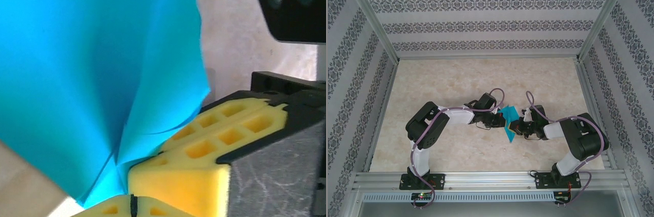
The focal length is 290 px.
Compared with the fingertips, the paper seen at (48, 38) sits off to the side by 2.6 cm left.
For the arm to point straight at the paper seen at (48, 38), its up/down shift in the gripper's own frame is 5.2 cm up.
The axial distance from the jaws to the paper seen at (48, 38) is 1.8 cm.
